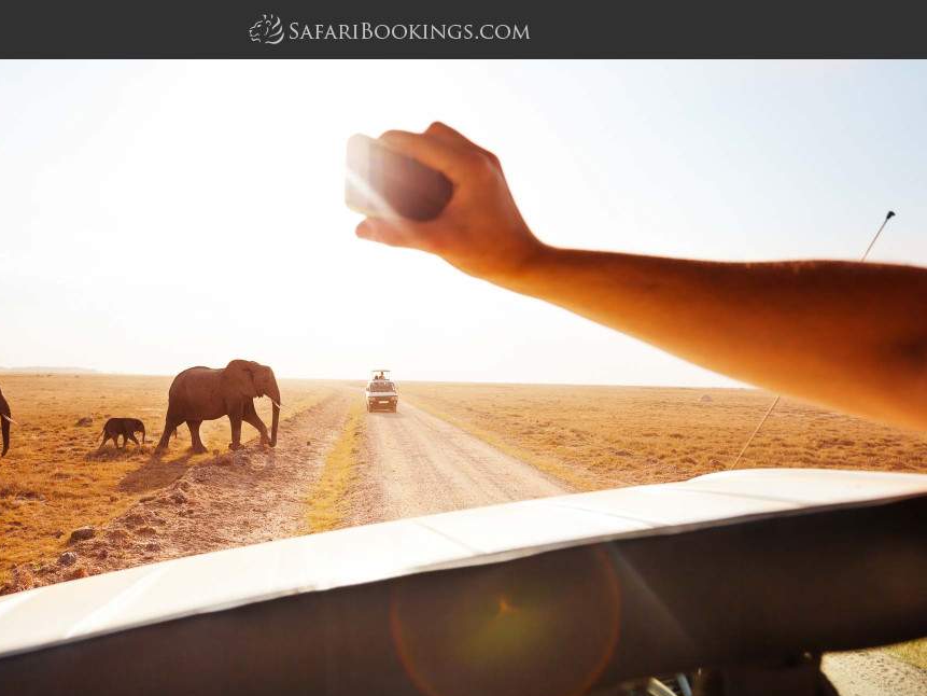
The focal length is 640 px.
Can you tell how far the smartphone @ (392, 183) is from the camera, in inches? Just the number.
23.7
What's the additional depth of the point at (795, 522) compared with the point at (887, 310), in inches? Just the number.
4.1
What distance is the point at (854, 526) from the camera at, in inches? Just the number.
26.2
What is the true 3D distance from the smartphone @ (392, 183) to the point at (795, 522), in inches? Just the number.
21.2
